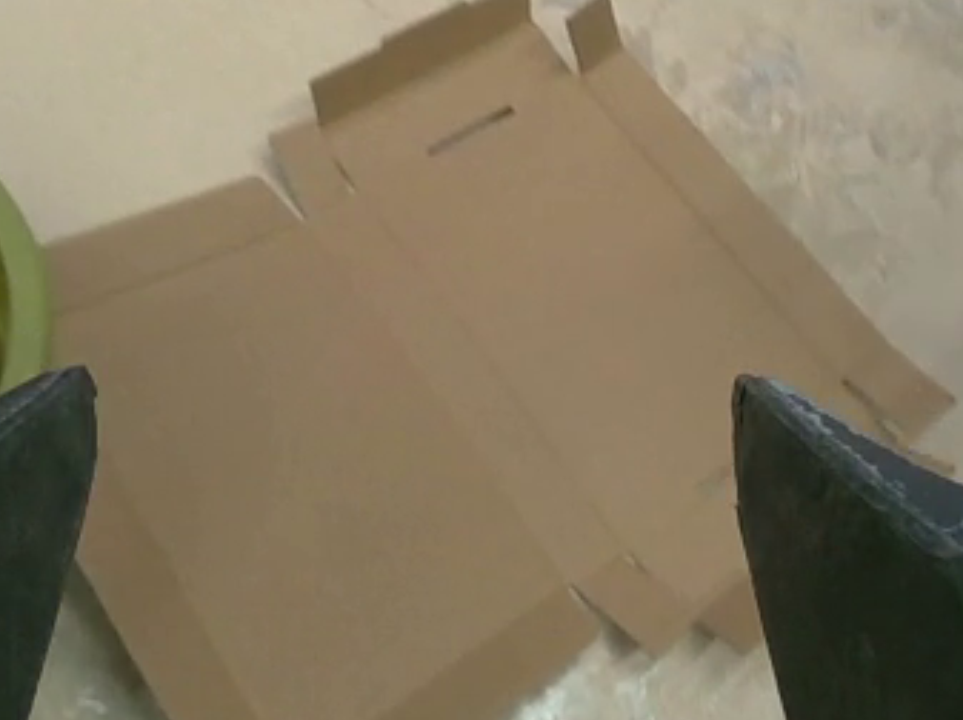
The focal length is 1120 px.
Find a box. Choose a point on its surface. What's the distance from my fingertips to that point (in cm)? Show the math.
Where the fingertips would meet: at (408, 396), depth ≈ 14.8 cm
Box: at (415, 410), depth ≈ 46.0 cm
Forward = object depth - fingertip depth = 46.0 - 14.8 = 31.2 cm
Right of the fingertips ≈ -1.4 cm
Down from the fingertips ≈ 5.7 cm
Total distance = √(forward² + right² + down²) = √(31.2² + (-1.4)² + 5.7²) = 31.7 cm
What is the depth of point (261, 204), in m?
0.497
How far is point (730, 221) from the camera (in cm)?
55.6
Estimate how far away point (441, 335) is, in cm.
48.2
